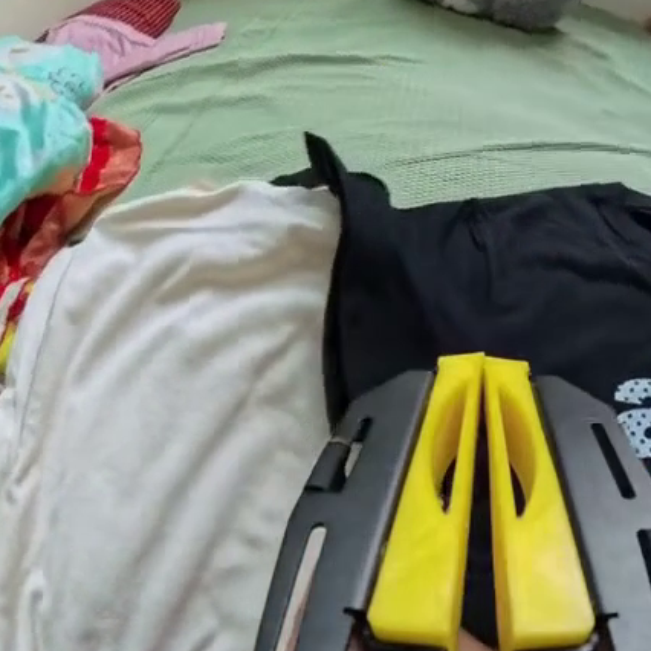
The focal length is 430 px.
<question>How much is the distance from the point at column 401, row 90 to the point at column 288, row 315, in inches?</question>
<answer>Approx. 20.3 in</answer>
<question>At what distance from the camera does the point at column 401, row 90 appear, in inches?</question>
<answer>Approx. 24.8 in</answer>
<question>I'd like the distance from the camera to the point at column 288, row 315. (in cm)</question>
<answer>Approx. 28.5 cm</answer>
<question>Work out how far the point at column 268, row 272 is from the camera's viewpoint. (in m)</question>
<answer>Approx. 0.293 m</answer>
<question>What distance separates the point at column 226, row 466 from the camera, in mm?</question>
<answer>Approx. 252 mm</answer>
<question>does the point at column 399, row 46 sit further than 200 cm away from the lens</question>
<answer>No</answer>
